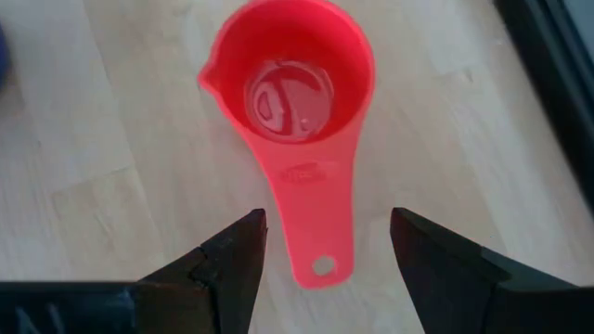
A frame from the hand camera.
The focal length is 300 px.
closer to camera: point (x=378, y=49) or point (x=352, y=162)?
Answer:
Point (x=352, y=162)
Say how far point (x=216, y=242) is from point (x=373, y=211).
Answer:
0.12 m
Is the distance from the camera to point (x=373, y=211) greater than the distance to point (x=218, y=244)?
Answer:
Yes
